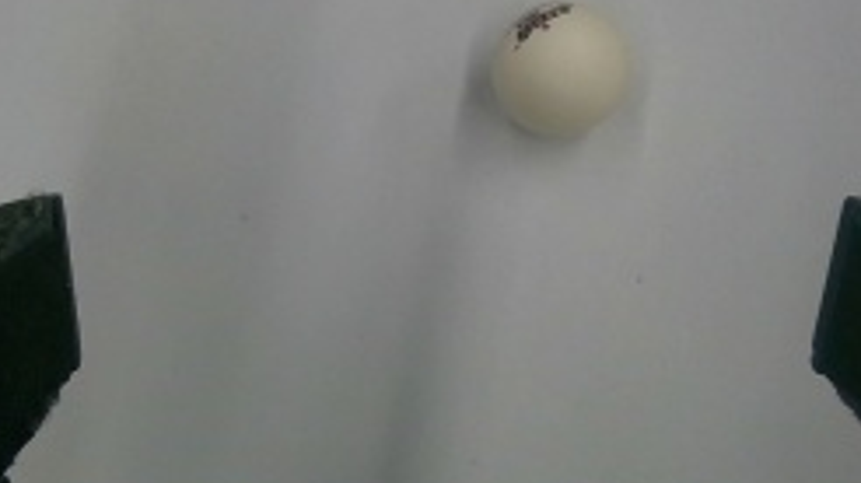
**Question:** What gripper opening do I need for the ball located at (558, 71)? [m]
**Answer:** Approx. 0.037m

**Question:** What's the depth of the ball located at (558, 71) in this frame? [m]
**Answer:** Approx. 0.212m

